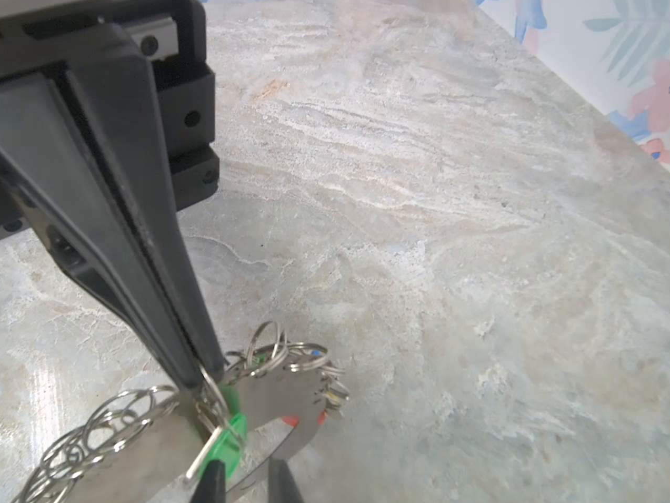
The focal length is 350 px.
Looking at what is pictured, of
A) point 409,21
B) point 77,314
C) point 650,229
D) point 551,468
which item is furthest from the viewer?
point 409,21

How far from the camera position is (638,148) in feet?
1.694

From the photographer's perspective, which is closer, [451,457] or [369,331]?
[451,457]

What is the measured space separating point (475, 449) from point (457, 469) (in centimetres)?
1.9

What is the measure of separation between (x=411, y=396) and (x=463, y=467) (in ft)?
0.158

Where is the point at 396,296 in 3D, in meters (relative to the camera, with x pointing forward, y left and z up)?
(0.306, -0.045, -0.035)

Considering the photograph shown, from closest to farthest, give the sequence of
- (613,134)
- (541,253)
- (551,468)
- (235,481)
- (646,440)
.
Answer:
(235,481)
(551,468)
(646,440)
(541,253)
(613,134)

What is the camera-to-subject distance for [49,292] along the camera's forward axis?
8.69 inches

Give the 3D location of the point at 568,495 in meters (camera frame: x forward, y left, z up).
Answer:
(0.259, -0.142, -0.145)

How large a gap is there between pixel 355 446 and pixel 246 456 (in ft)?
0.231

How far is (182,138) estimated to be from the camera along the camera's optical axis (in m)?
0.130

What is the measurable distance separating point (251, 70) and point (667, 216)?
0.458 m

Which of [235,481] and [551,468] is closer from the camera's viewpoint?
[235,481]

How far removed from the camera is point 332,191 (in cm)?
35.4

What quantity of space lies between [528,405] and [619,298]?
5.73 inches

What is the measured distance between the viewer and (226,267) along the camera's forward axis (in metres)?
0.276

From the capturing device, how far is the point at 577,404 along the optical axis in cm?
29.9

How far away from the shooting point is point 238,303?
26.2cm

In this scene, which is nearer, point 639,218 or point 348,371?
point 348,371

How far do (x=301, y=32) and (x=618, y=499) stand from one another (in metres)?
0.537

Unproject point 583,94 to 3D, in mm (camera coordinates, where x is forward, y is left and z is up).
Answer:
(588, -317, 193)

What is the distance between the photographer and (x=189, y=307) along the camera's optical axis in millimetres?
78

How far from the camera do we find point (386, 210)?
35.7cm
